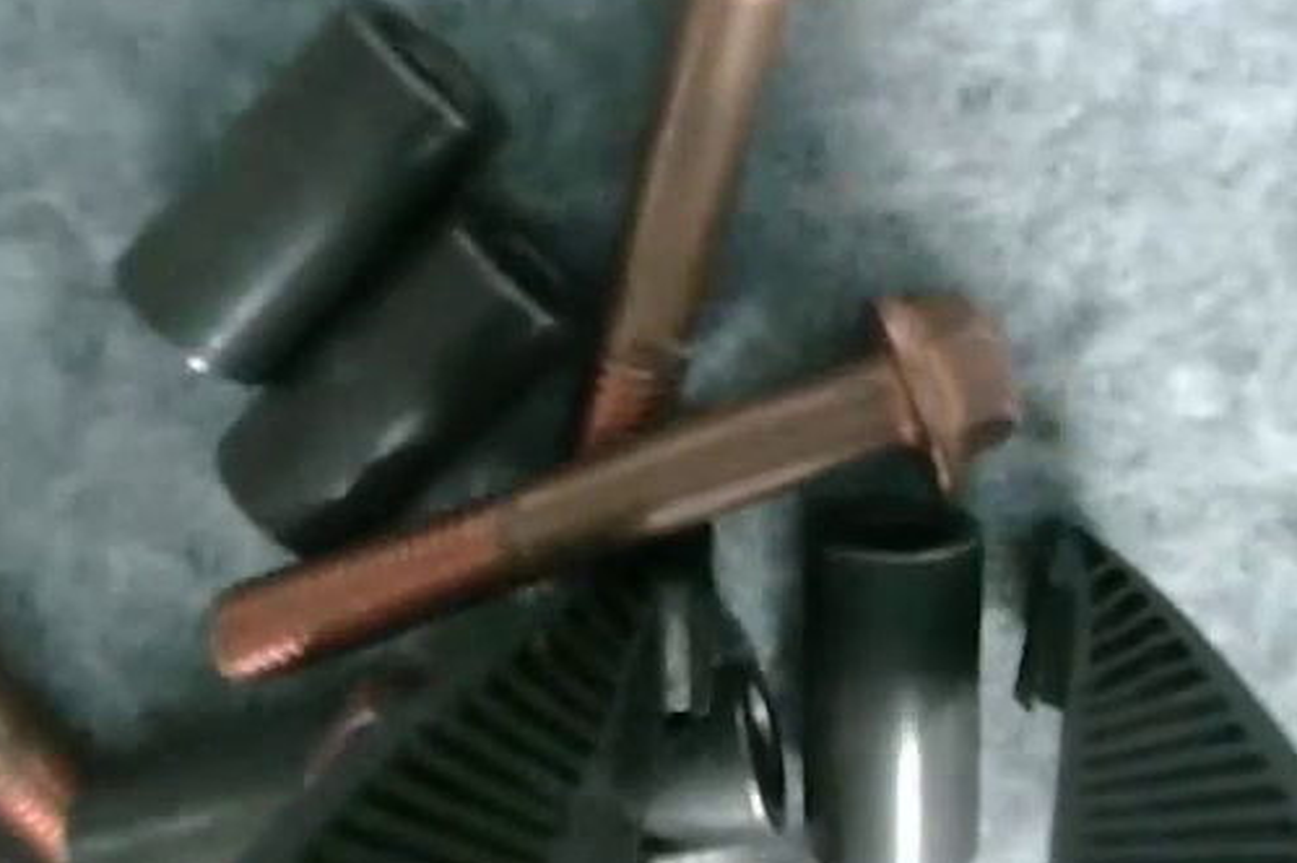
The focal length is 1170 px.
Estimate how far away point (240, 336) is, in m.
0.097
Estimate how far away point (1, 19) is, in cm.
10.4
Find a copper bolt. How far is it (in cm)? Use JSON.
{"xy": [937, 391], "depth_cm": 9.8}
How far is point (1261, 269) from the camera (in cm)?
10.6
